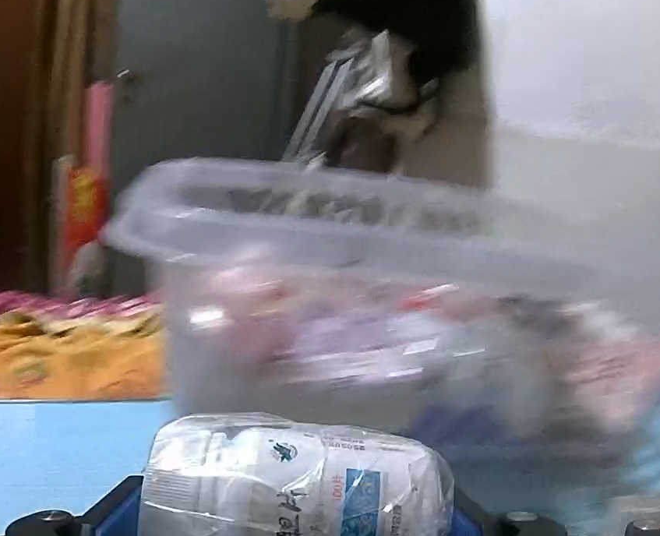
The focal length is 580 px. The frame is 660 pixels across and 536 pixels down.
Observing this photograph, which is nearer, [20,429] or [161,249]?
[161,249]

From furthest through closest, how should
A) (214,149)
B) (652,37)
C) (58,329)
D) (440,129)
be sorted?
(214,149) → (440,129) → (58,329) → (652,37)

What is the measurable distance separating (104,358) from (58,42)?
1.867 meters

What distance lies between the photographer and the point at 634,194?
0.861 metres

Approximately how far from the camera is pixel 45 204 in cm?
216.0

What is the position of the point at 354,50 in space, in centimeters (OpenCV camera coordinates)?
(8.0, -66.3, 167.8)

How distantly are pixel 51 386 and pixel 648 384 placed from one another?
0.734m

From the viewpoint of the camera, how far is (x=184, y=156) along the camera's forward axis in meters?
2.481

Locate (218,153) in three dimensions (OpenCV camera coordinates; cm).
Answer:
(-48.8, -51.8, 253.9)

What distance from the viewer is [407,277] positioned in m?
0.180

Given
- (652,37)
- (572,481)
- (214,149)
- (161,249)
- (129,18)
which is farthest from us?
(214,149)

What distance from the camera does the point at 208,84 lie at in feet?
8.002

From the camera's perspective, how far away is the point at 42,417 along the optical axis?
270 millimetres

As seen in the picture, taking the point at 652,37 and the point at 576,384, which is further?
the point at 652,37

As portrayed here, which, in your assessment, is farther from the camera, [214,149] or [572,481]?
[214,149]

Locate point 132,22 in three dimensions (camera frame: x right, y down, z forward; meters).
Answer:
(-0.807, -1.077, 2.228)

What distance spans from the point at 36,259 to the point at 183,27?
1.162m

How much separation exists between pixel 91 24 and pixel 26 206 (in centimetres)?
88.9

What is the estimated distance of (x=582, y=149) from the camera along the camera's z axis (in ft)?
3.199

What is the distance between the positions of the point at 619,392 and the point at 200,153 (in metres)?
2.438

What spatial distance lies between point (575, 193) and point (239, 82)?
1857mm

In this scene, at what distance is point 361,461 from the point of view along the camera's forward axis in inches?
4.94

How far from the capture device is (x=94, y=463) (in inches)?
9.57
